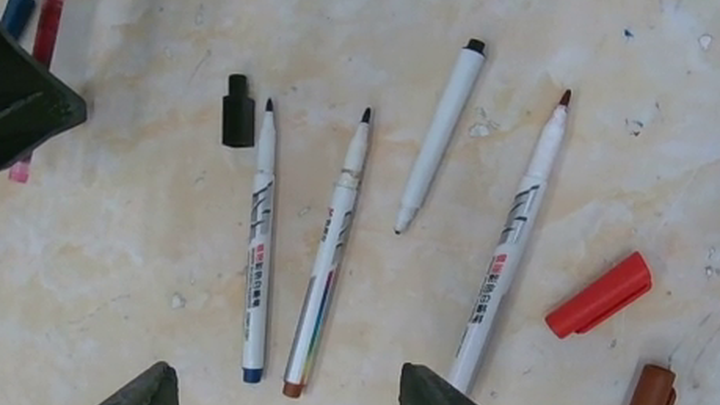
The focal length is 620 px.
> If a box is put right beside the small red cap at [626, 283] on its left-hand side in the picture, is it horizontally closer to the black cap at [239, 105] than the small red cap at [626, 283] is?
yes
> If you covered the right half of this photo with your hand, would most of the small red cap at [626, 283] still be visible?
no
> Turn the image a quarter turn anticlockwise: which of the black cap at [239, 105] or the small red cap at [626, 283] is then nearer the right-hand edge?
the small red cap
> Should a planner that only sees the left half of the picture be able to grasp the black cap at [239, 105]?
yes
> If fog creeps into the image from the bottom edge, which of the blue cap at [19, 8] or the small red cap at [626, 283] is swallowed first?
the small red cap
